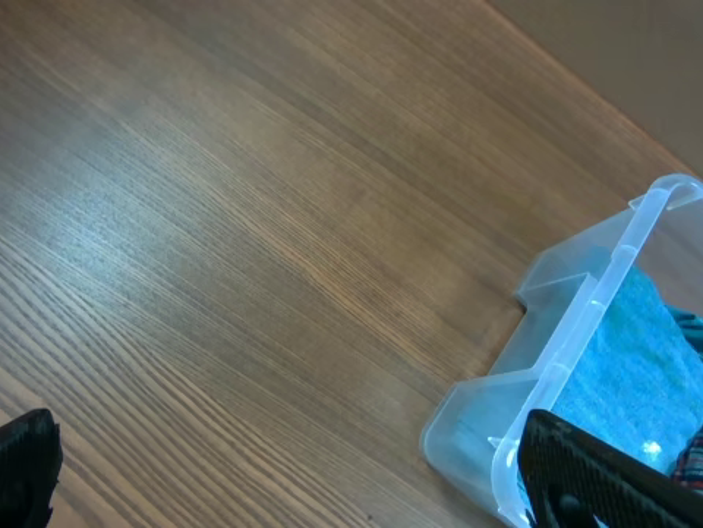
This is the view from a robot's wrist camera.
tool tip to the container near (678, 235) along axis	0.264 m.
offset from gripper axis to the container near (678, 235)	Right 0.295 m / down 0.066 m.
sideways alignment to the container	Right 0.295 m.
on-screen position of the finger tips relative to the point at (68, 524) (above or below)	Above.
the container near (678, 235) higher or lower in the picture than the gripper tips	Higher.
